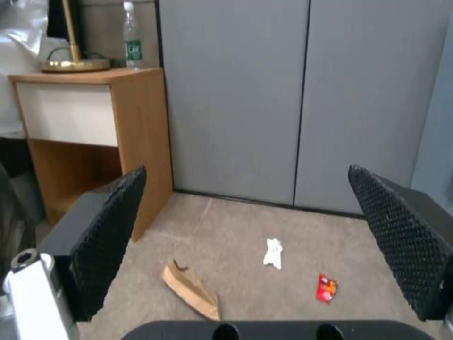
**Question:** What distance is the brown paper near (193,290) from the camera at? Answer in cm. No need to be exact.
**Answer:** 62 cm

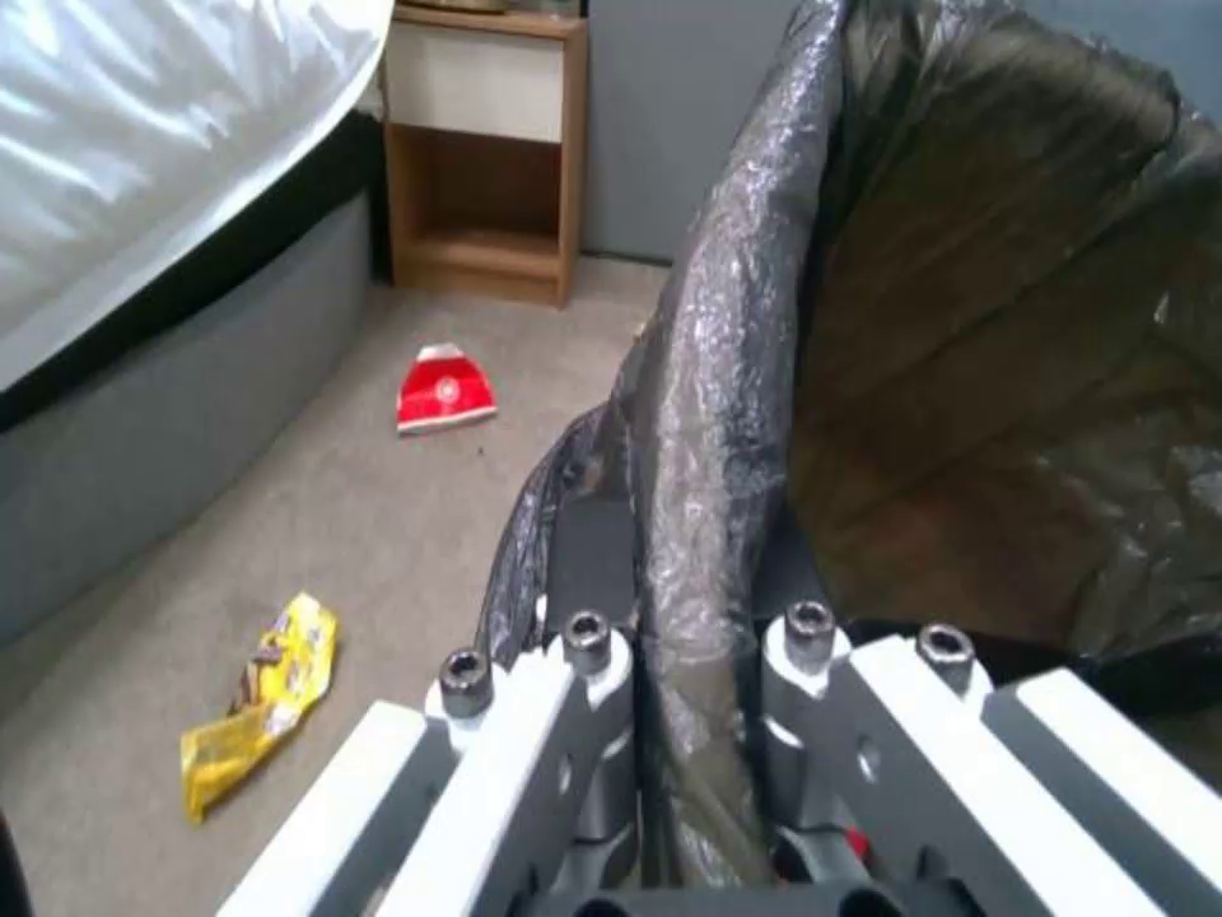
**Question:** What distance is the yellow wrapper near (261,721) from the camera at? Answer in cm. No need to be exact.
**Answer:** 58 cm

